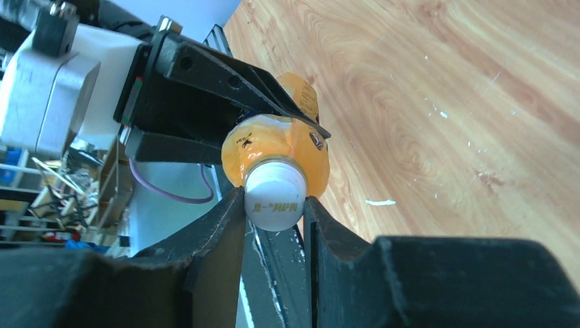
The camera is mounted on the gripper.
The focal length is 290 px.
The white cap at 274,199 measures 28 millimeters across.
